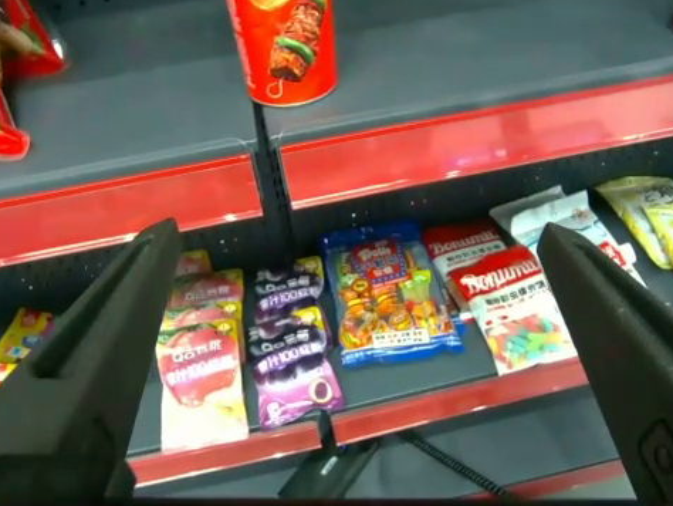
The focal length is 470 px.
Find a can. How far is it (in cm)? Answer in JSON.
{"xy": [281, 22], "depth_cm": 27.6}
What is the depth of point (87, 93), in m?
0.362
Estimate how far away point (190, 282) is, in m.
0.724
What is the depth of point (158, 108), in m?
0.330
